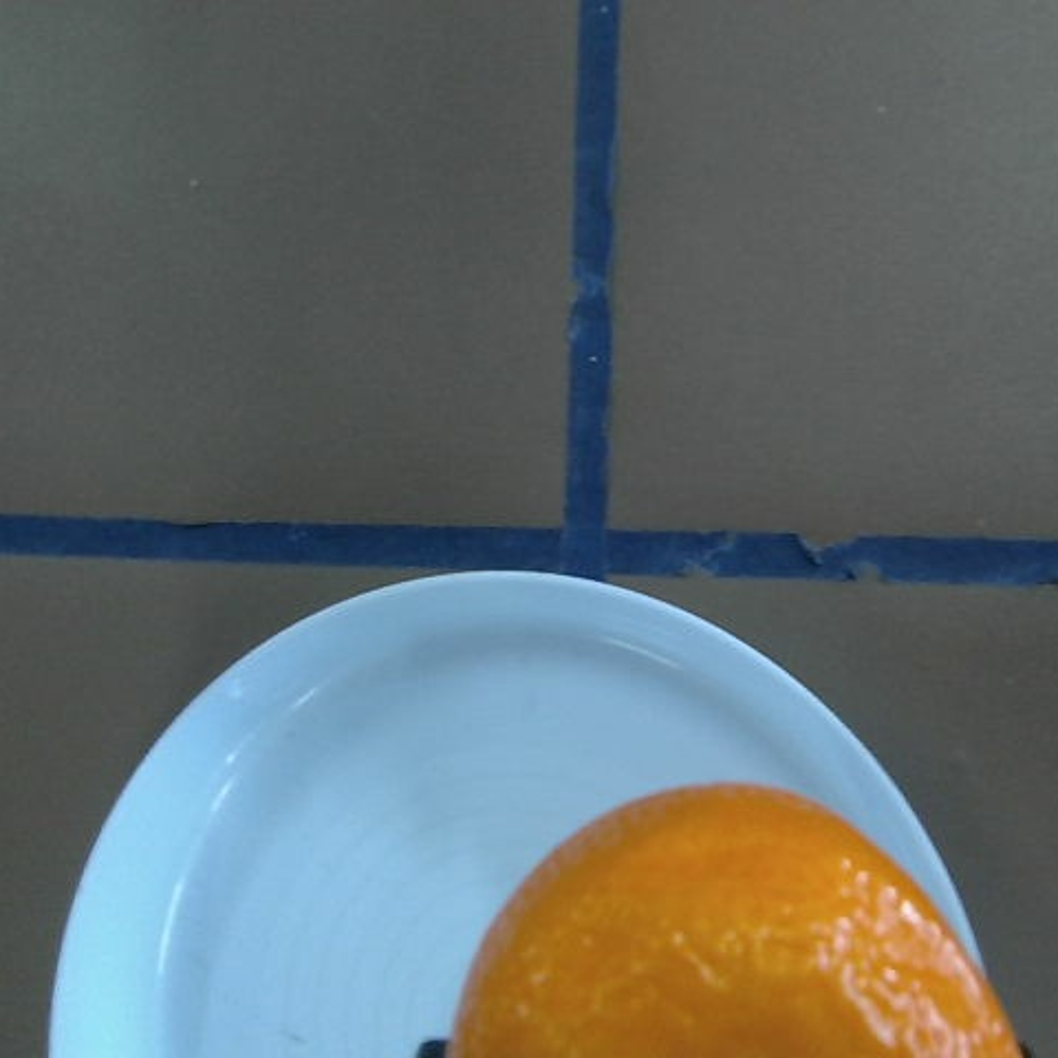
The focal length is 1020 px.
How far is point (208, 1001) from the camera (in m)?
0.22
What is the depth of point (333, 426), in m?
0.24
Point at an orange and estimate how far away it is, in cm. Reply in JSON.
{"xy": [721, 920], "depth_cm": 15.0}
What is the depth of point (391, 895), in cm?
22.2
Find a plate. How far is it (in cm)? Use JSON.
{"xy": [305, 865], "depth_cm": 22.5}
